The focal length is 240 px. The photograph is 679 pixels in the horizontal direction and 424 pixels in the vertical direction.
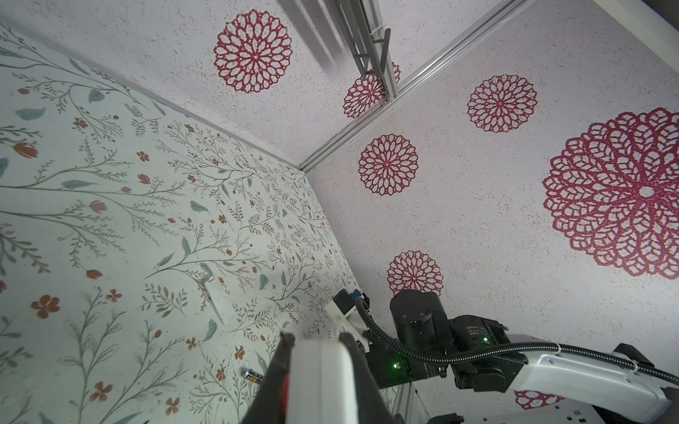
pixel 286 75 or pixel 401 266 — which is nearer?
pixel 286 75

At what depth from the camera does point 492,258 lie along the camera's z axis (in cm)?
70.0

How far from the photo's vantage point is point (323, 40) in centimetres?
55.4

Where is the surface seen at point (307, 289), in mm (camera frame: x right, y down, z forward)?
(-27, 165, 527)

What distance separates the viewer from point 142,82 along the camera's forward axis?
1.375 feet

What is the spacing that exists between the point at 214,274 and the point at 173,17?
39.8cm

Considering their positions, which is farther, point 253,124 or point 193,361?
point 253,124

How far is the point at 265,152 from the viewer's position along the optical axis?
716 mm

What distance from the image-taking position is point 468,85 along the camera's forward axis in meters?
0.76

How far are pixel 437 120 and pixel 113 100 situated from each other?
0.84m

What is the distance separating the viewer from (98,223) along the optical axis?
255 mm

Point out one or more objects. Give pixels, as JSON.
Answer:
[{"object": "remote", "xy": [319, 378]}]

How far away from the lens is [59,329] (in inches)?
7.59

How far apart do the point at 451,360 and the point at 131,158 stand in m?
0.50

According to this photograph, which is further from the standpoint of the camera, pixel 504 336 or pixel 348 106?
pixel 348 106

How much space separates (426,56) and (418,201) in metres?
0.44

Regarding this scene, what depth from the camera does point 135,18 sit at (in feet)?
1.21

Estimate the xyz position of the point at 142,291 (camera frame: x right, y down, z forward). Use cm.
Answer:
(-19.1, 8.3, 25.8)
